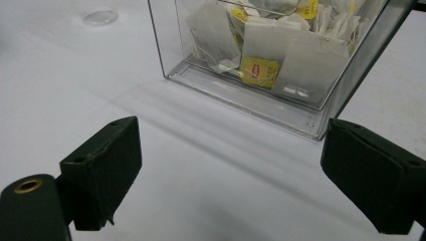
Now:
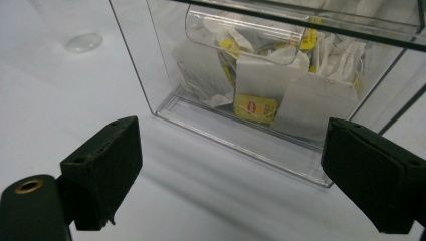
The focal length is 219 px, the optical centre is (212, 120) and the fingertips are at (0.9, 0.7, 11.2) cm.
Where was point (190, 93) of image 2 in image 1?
[200, 61]
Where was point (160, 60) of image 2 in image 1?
[176, 27]
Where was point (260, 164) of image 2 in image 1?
[261, 120]
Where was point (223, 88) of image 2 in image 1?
[231, 53]
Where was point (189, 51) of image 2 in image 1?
[202, 18]
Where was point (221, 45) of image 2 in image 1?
[231, 13]
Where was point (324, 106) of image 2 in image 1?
[319, 64]
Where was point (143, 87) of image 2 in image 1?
[159, 52]
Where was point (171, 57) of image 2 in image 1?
[185, 24]
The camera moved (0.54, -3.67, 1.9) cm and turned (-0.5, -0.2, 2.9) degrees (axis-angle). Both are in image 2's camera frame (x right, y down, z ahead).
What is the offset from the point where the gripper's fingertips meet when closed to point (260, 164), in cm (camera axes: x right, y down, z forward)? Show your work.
Match in image 1: (261, 120)
Lens distortion: small
With the camera's turn undone = (261, 120) rotated by (0.5, 0.2, -2.9) degrees = (262, 116)
Parallax in y = 116 − 164 = -48 px
Pixels from centre = 116 − 120 = -4 px
Depth = (focal length × move down − pixels from centre × move ahead) / parallax = (219 × (-3.67) − (-4) × 1.9) / (-48) = (-803.73 − (-7.6)) / (-48) = -796.13 / (-48) = 16.6 cm
Right of the camera = (x − centre x) × depth / focal length = (260 − 212) × 16.6 / 219 = 3.6 cm
Down from the camera = (y − centre y) × depth / focal length = (164 − 120) × 16.6 / 219 = 3.3 cm
Offset = (right, down, depth) − fingertips = (3.6, 3.3, 16.6) − (0.9, 0.7, 11.2) = (2.7, 2.6, 5.4) cm
If I closed now, would that point be between the fingertips? no
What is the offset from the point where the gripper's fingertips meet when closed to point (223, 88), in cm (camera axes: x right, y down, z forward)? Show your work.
Match in image 1: (231, 53)
Lens distortion: small
With the camera's turn undone = (231, 53) rotated by (0.5, 0.2, -2.9) degrees = (228, 50)
Parallax in y = 50 − 88 = -38 px
Pixels from centre = 50 − 120 = -70 px
Depth = (focal length × move down − pixels from centre × move ahead) / parallax = (219 × (-3.67) − (-70) × 1.9) / (-38) = (-803.73 − (-133)) / (-38) = -670.73 / (-38) = 17.7 cm
Right of the camera = (x − centre x) × depth / focal length = (223 − 212) × 17.7 / 219 = 0.9 cm
Down from the camera = (y − centre y) × depth / focal length = (88 − 120) × 17.7 / 219 = -2.6 cm
Offset = (right, down, depth) − fingertips = (0.9, -2.6, 17.7) − (0.9, 0.7, 11.2) = (0.0, -3.3, 6.5) cm
If I closed now, would that point be between the fingertips? no
